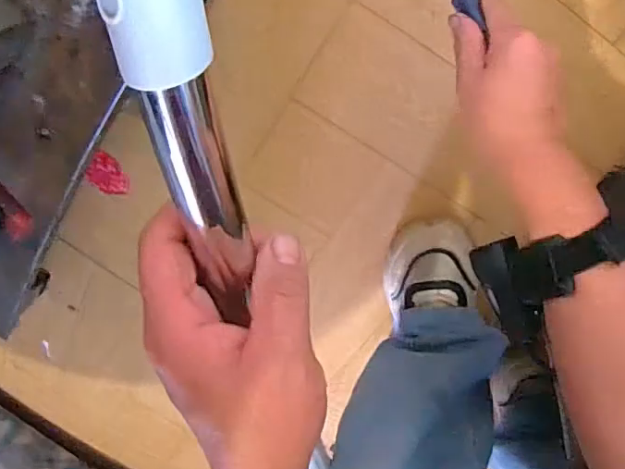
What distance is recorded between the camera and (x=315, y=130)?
590 millimetres

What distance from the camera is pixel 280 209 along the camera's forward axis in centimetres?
65.0

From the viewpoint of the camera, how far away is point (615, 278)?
0.280 meters

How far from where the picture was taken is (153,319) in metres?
0.210

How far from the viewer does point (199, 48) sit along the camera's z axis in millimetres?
157

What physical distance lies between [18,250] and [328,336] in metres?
0.394

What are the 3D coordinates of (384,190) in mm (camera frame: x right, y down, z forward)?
(78, -48, 609)

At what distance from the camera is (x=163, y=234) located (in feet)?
0.691

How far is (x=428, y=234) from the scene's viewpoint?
0.588m

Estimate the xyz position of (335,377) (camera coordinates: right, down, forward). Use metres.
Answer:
(0.028, 0.193, 0.750)

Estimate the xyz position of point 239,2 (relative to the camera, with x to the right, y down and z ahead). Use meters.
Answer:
(-0.078, -0.231, 0.536)

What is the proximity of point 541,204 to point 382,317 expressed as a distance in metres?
0.388

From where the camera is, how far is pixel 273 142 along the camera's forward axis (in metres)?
0.606

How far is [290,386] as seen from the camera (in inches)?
8.17
